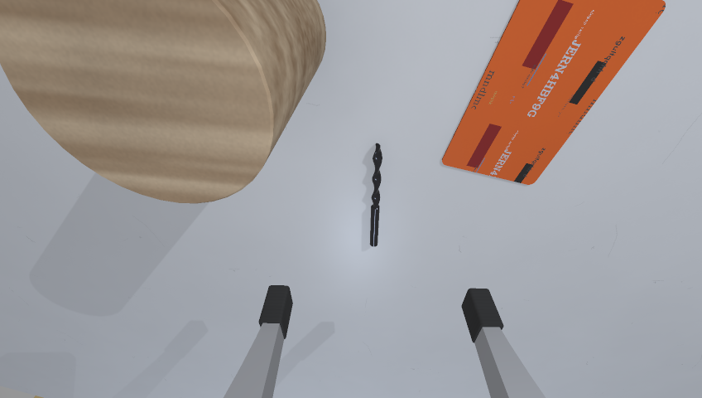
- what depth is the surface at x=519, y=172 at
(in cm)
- 15.5 centimeters
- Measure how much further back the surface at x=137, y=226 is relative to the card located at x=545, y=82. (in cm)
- 6.7 centimeters
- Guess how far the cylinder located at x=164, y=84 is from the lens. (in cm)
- 5.1 centimeters
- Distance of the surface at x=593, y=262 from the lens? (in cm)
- 19.5 centimeters
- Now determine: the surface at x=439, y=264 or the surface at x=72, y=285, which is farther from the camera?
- The surface at x=72, y=285
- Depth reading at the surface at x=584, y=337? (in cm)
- 25.0 centimeters
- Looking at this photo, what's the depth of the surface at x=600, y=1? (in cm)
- 11.0 centimeters
